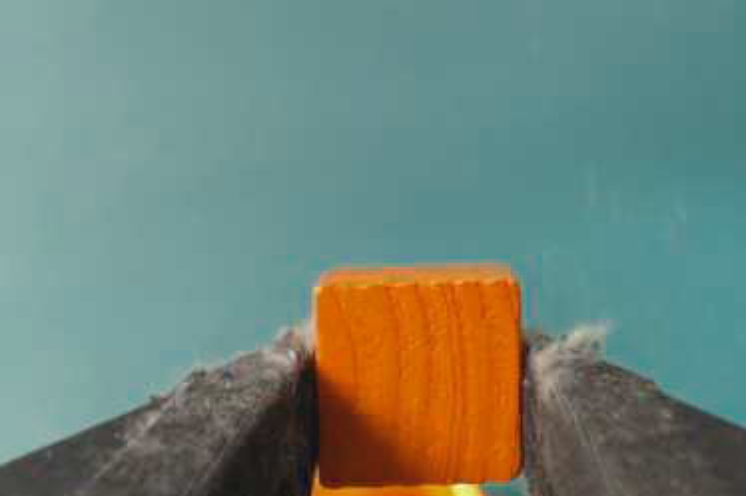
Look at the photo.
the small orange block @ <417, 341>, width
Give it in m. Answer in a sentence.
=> The span of the small orange block @ <417, 341> from edge to edge is 0.022 metres.
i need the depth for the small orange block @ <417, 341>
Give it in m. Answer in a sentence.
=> Judging by eye, the small orange block @ <417, 341> is 0.141 metres from the camera.
